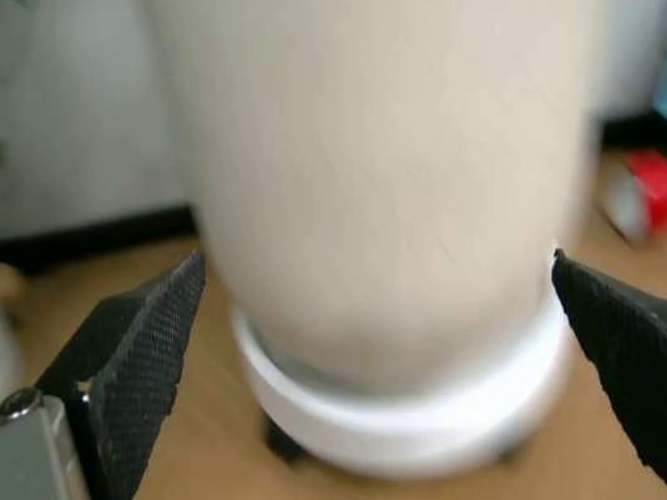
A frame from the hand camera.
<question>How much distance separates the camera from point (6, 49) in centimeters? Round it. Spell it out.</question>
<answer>seventy-two centimetres</answer>
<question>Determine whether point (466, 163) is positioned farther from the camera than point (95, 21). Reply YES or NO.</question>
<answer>NO</answer>
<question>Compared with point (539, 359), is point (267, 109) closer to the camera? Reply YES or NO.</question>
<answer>YES</answer>
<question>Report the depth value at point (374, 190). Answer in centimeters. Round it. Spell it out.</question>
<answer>twenty-six centimetres</answer>
